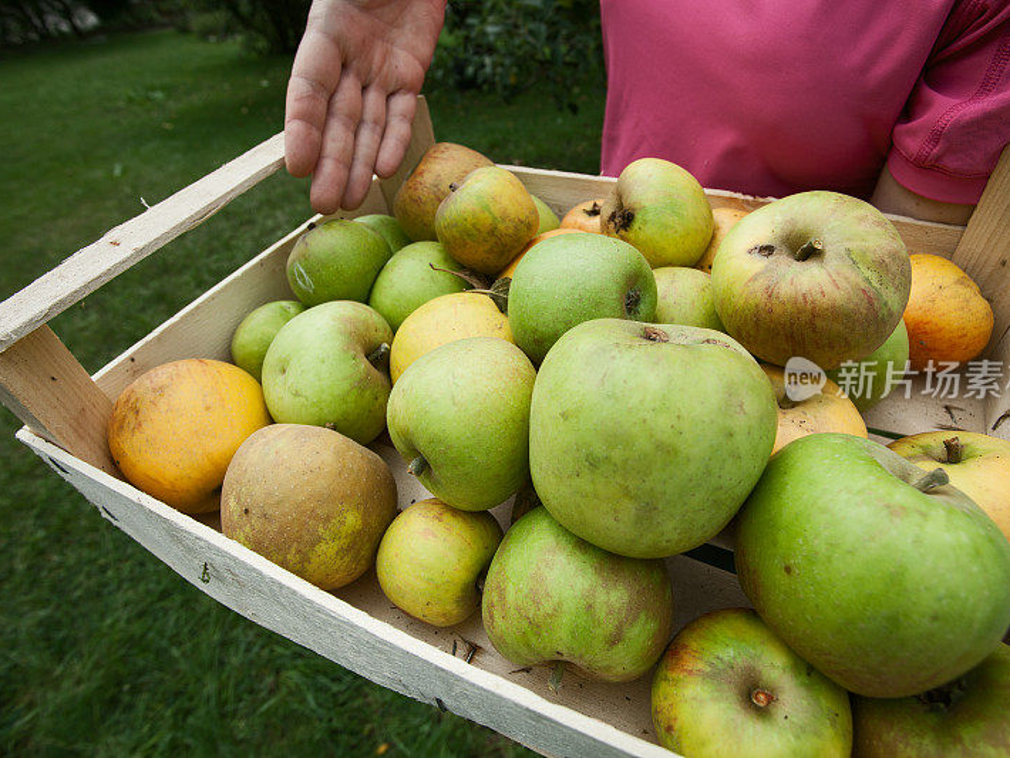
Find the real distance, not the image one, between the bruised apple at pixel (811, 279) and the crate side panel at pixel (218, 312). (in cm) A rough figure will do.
approx 32 cm
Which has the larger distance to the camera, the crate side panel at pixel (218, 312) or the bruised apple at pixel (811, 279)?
The crate side panel, it's more distant.
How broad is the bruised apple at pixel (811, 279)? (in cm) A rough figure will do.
Looks like 8 cm.
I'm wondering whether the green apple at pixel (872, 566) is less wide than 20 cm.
Yes
